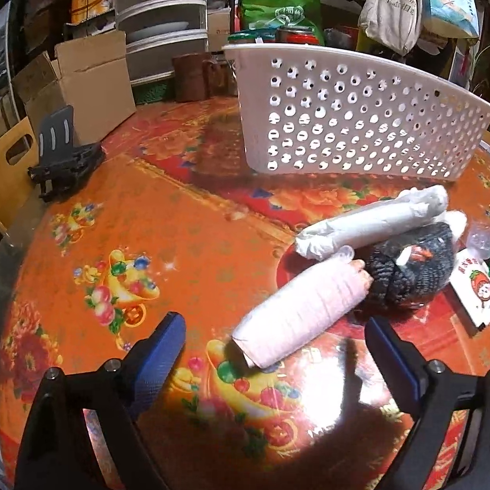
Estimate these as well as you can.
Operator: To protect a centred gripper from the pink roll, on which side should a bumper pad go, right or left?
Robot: right
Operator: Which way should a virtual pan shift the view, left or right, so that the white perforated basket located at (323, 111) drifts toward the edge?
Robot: left
